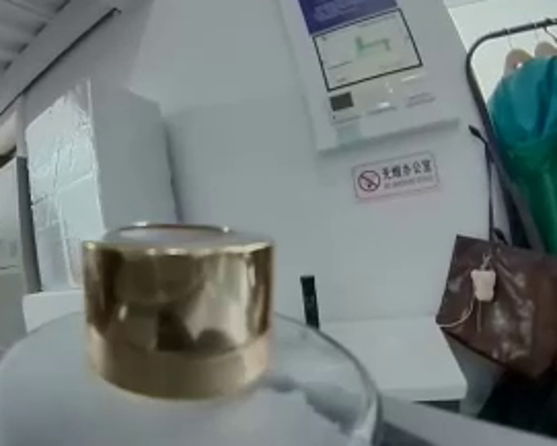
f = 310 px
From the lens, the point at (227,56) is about 109.8 centimeters away.
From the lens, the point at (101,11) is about 125.8 centimeters away.
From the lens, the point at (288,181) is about 104.3 centimeters away.
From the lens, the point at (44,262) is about 86.5 centimeters away.
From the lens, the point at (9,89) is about 149.2 centimeters away.
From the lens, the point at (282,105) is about 104.1 centimeters away.
